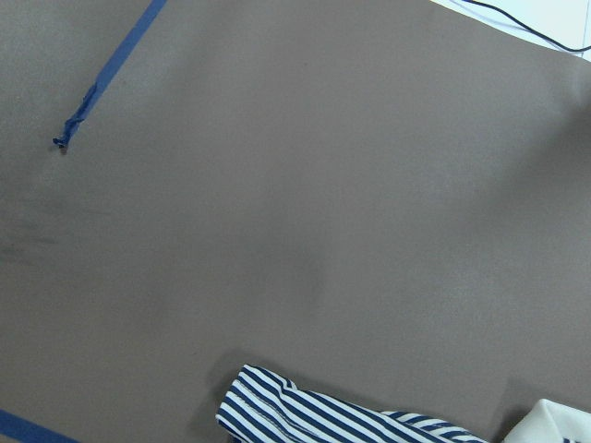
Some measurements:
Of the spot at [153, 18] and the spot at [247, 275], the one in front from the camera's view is the spot at [247, 275].
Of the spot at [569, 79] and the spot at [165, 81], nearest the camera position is the spot at [165, 81].
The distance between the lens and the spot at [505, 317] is 11.0 inches.
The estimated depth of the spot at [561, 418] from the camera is 10.1 inches.
